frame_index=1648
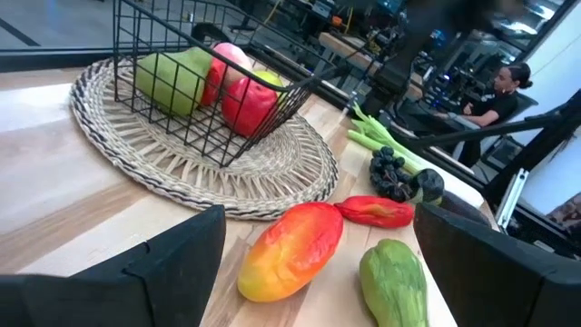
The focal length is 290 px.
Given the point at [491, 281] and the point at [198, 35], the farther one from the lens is the point at [198, 35].
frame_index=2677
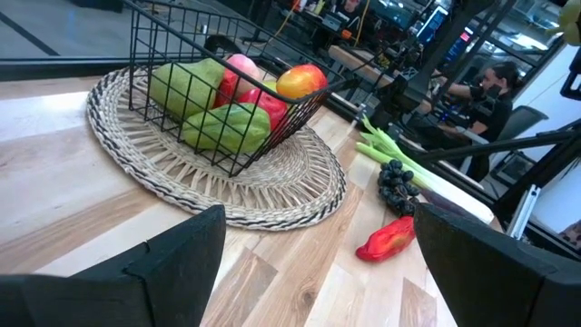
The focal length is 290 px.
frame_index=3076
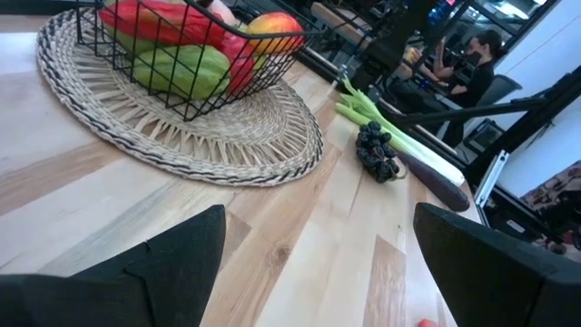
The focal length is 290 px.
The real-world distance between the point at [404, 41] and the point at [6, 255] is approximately 70 centimeters.
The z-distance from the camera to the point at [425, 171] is 56 centimeters.
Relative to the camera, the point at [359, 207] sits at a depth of 40 centimeters.
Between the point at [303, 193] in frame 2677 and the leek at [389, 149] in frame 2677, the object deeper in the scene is the leek at [389, 149] in frame 2677.
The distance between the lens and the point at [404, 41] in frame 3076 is 64 centimeters.
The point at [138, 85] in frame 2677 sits 40 centimeters from the camera.
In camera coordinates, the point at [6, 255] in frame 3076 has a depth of 17 centimeters.
